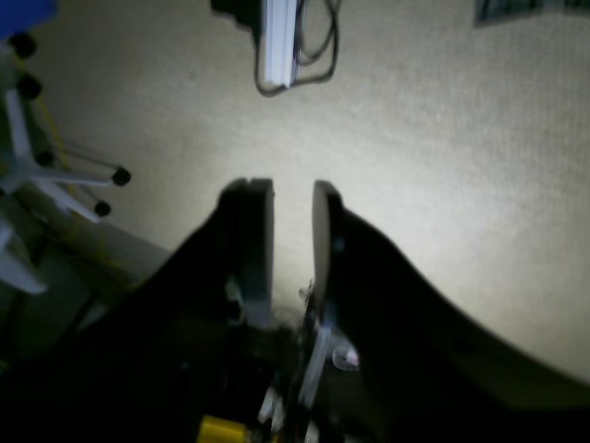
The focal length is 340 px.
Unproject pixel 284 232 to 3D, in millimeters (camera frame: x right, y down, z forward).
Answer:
(-39, 40, 1180)

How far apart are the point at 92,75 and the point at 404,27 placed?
868 mm

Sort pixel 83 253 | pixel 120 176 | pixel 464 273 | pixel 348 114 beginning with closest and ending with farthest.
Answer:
1. pixel 348 114
2. pixel 464 273
3. pixel 120 176
4. pixel 83 253

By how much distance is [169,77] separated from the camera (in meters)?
0.885

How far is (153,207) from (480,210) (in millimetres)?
1151

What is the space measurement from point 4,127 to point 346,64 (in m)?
1.390

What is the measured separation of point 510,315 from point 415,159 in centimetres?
65.4

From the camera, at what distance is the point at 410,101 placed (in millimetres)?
714

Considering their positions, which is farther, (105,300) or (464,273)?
(105,300)

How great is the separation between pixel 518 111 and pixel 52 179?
4.866 ft

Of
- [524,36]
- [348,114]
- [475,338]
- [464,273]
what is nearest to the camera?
[475,338]

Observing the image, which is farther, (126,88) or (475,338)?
(126,88)

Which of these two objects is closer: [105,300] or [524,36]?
[524,36]

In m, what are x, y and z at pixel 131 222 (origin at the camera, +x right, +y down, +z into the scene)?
(-0.741, 0.004, 1.507)

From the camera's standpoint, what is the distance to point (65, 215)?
1695mm

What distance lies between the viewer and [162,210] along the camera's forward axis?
4.415 feet

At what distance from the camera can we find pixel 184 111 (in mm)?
947

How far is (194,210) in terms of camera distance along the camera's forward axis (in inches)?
50.18

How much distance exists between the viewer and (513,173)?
744 mm

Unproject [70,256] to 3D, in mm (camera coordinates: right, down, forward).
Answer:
(-1415, 222, 2086)

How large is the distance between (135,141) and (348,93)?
29.15 inches

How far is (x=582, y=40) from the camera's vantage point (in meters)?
0.549

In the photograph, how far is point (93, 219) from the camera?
5.137 ft
